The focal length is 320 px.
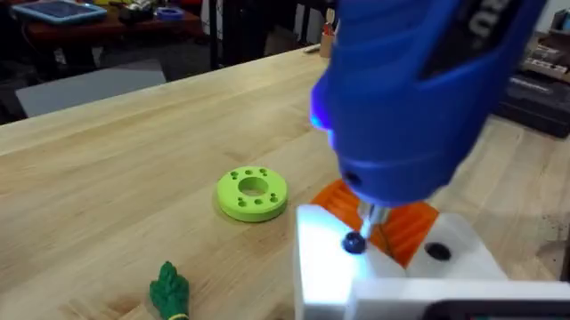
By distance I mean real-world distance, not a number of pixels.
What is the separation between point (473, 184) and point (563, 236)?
0.113m

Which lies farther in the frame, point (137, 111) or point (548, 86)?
point (548, 86)

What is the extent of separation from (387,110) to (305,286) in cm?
5.3

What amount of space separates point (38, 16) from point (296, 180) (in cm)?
110.0

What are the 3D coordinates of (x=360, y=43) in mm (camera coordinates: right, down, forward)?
(18, -28, 76)

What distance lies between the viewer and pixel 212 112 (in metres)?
0.546

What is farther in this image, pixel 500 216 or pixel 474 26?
pixel 500 216

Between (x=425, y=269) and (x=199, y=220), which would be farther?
(x=199, y=220)

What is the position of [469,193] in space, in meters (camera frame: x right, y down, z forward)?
(0.255, 0.041, 0.442)

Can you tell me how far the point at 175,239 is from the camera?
337 mm

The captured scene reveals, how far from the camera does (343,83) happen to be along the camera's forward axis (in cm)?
8.4

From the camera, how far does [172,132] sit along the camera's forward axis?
48.9 cm

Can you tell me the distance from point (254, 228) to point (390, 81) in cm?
30.5

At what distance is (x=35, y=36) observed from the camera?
39.87 inches

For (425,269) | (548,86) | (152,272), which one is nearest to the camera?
(425,269)

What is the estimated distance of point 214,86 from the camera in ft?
2.051

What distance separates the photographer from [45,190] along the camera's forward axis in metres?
0.372

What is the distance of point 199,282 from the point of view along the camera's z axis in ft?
0.989

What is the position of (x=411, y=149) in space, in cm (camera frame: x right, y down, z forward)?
(3.4, -0.4, 8.5)

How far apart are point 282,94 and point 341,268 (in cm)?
56.2

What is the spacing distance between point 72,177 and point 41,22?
945mm

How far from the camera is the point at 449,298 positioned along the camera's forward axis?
3.01 inches

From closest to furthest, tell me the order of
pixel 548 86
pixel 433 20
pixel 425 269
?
1. pixel 433 20
2. pixel 425 269
3. pixel 548 86
